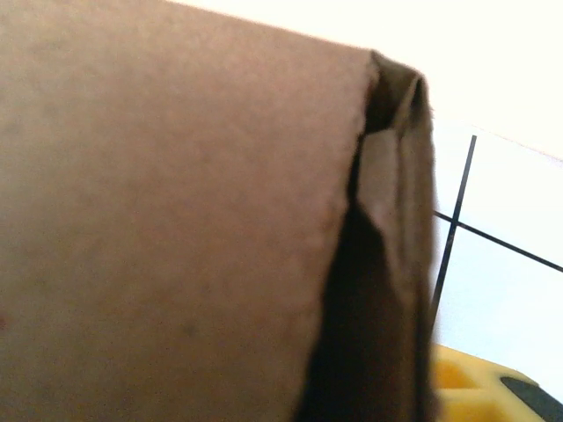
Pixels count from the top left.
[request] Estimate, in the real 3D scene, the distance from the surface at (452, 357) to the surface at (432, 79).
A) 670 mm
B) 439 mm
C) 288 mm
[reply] C
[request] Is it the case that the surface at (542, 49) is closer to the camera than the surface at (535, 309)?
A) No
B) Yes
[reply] A
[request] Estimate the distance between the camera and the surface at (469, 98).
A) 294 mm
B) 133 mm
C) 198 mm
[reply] A
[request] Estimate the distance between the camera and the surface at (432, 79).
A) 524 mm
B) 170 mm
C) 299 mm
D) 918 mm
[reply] C
